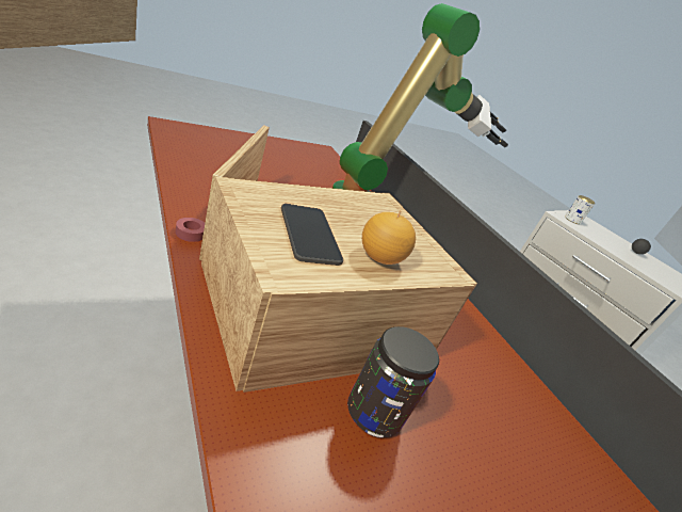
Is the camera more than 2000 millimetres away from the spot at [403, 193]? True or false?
false
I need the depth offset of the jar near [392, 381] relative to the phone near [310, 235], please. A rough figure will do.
approximately -78 millimetres
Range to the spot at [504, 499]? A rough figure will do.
approximately 541 millimetres
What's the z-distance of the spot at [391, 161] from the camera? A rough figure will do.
approximately 1352 millimetres
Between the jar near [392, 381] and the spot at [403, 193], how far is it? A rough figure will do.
approximately 877 millimetres
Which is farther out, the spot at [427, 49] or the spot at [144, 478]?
the spot at [144, 478]
